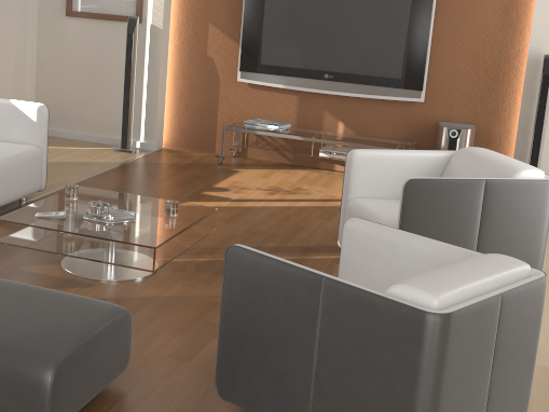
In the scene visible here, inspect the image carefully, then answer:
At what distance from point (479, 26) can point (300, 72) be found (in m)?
1.48

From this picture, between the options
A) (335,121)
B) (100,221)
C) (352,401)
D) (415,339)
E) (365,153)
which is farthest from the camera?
(335,121)

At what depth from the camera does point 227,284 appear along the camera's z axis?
3564mm

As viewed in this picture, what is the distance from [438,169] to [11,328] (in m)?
3.15

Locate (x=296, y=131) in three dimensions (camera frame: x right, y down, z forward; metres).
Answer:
(0.18, -0.63, 7.99)

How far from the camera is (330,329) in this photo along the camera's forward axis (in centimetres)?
326

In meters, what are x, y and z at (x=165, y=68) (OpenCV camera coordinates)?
(-0.96, -1.21, 8.36)

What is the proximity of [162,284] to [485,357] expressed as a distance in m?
2.17

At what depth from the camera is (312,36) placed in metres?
7.97

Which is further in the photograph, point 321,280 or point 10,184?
point 10,184

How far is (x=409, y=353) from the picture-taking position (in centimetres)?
306

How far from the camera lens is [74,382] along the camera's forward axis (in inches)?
131

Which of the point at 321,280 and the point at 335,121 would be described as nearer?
the point at 321,280

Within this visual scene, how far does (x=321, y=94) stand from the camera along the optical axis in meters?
8.15

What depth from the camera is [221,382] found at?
365 cm

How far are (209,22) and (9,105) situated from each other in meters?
2.49

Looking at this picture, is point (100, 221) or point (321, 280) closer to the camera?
point (321, 280)

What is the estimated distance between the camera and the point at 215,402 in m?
3.73

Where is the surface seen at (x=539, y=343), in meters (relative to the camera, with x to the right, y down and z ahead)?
(1.26, 0.65, 4.70)

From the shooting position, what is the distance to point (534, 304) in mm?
3459

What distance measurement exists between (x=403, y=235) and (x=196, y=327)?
1.15 metres

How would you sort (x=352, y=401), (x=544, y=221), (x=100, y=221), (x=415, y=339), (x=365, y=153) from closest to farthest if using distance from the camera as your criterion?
(x=415, y=339) → (x=352, y=401) → (x=100, y=221) → (x=544, y=221) → (x=365, y=153)

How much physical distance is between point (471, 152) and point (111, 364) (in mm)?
2823
